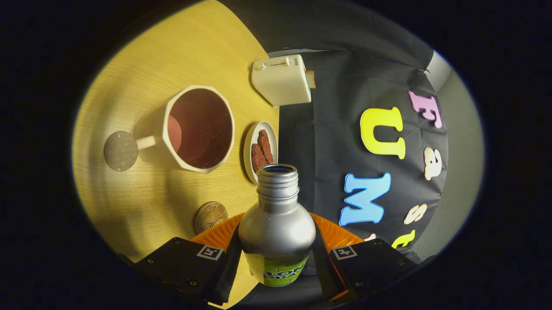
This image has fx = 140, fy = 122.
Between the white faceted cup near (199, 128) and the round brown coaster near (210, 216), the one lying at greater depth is the round brown coaster.
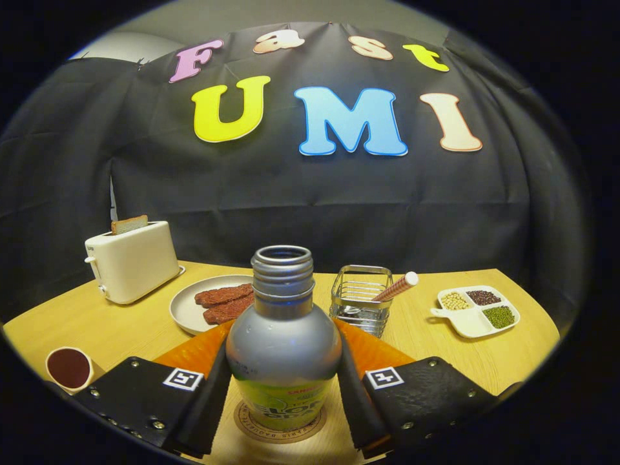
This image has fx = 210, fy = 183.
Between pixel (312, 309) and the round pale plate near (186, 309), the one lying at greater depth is the round pale plate near (186, 309).
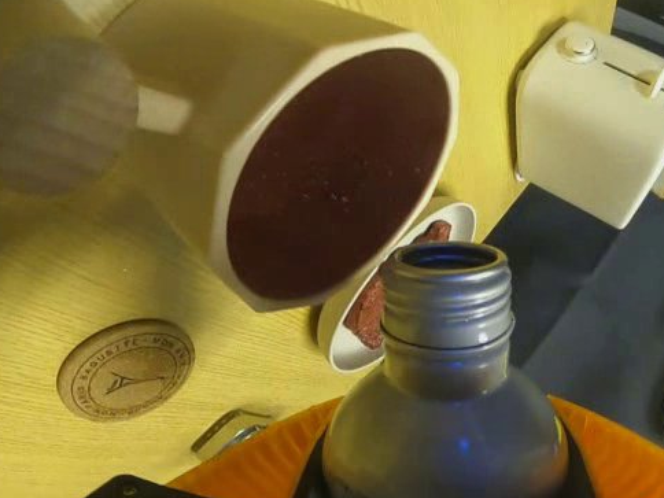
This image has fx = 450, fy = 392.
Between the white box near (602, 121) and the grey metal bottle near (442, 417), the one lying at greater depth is the white box.
